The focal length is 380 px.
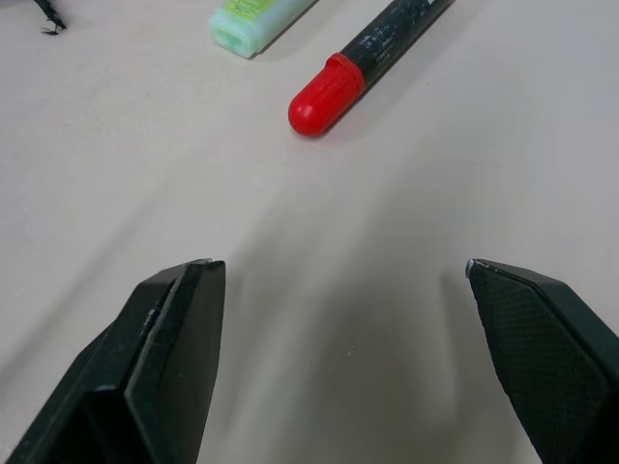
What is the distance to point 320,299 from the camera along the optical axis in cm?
11.1

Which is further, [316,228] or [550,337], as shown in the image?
[316,228]

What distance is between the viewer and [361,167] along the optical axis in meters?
0.13

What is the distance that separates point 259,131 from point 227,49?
0.05 m

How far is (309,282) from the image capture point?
114mm

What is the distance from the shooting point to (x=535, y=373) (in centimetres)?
7.1

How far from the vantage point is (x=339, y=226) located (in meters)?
0.12

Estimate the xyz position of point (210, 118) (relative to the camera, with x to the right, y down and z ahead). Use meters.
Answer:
(-0.035, -0.042, 0.141)

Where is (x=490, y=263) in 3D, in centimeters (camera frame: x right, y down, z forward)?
(4.6, 0.8, 9.5)

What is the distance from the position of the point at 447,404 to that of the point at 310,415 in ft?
0.12

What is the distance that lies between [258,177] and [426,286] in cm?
6.4

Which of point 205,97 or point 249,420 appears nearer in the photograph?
point 249,420

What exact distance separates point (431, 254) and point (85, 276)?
0.10 m

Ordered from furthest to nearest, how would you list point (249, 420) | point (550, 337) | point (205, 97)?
1. point (205, 97)
2. point (249, 420)
3. point (550, 337)

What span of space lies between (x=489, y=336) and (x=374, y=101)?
0.10 metres

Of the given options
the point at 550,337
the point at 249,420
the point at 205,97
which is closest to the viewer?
the point at 550,337

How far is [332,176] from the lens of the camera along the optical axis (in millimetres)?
130

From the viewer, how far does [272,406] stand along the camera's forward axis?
0.10 m

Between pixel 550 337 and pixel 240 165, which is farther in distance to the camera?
pixel 240 165

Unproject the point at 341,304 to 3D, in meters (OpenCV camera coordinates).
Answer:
(0.011, 0.021, 0.111)

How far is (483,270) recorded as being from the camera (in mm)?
93

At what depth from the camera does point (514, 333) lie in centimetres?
7.9

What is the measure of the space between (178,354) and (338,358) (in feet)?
0.17
